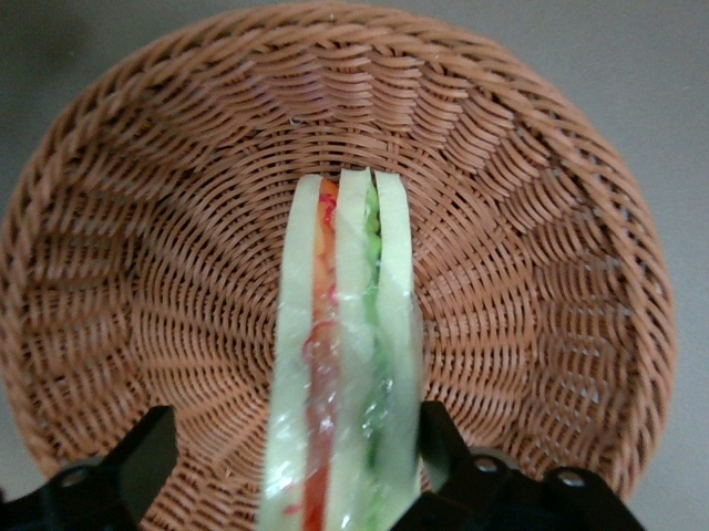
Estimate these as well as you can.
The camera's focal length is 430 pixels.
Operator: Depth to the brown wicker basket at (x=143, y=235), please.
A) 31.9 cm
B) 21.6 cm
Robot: B
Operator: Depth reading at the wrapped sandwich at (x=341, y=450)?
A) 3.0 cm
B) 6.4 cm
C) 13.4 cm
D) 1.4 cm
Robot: C
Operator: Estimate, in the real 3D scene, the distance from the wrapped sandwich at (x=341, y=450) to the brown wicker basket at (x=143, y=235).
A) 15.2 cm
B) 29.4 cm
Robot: A
